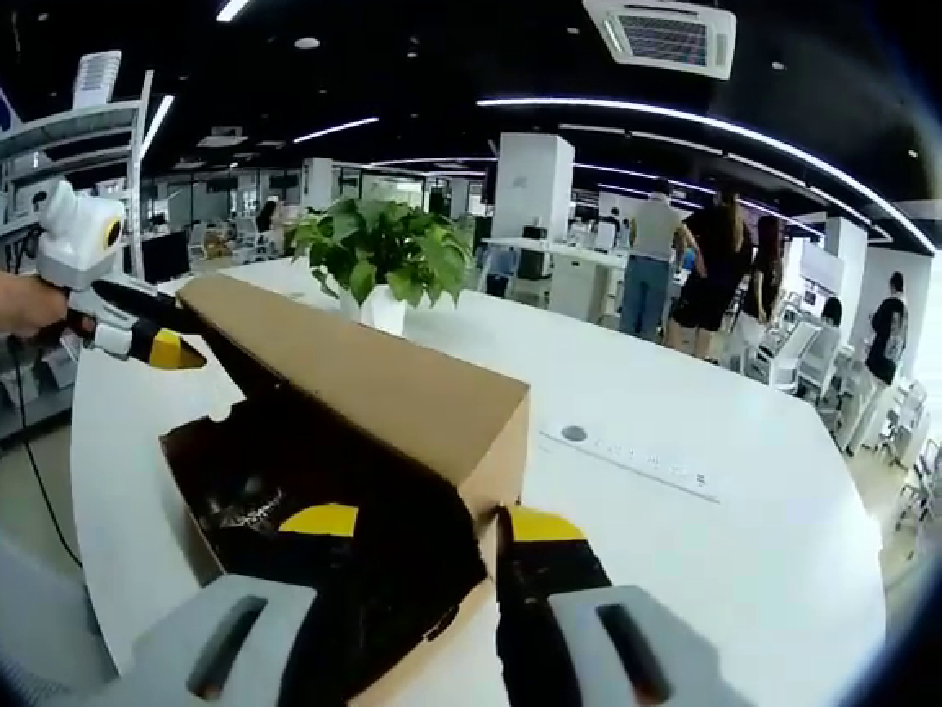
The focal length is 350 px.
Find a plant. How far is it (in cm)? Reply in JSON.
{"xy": [366, 245], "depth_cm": 60.7}
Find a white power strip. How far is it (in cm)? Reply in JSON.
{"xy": [580, 438], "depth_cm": 44.7}
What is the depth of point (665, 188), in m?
1.965
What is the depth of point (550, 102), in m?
3.175
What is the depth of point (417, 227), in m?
0.635
